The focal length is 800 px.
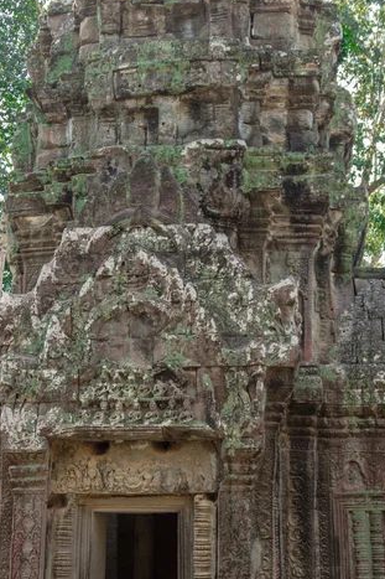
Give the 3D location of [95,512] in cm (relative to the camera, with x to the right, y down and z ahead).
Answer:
(-76, 175, 626)

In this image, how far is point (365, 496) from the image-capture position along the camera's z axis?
22.1 ft

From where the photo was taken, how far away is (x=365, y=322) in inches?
286

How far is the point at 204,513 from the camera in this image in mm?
5784

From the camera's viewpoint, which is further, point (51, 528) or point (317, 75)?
point (317, 75)

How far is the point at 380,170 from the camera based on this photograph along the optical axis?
16.2m

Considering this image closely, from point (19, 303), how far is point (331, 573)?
11.2 feet

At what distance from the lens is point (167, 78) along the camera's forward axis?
719 centimetres

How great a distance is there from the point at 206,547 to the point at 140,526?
3.73 m

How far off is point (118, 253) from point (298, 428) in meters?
2.11

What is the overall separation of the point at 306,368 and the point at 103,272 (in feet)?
6.29

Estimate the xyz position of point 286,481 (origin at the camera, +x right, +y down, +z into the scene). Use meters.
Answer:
(0.77, 1.58, 6.53)

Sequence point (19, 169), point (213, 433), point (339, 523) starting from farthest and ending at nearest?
1. point (19, 169)
2. point (339, 523)
3. point (213, 433)

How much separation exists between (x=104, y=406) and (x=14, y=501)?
102 centimetres

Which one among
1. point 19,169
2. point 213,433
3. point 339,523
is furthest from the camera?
point 19,169

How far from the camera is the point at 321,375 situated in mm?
6789

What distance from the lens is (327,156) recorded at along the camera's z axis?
23.3 feet

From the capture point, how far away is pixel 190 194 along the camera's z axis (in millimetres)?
6479

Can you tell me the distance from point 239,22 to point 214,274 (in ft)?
9.21

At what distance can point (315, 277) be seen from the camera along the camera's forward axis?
738cm

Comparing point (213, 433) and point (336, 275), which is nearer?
point (213, 433)

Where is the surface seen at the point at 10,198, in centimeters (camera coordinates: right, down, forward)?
(-174, -86, 773)

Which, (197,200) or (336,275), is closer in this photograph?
(197,200)
